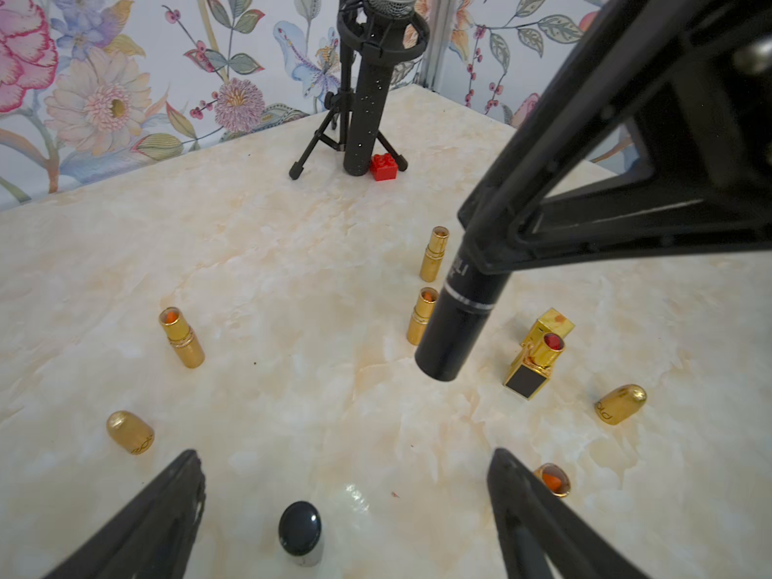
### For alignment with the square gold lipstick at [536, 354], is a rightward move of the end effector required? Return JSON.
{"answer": true}

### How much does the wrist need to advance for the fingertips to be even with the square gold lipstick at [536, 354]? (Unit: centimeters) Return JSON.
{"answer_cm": 13.7}

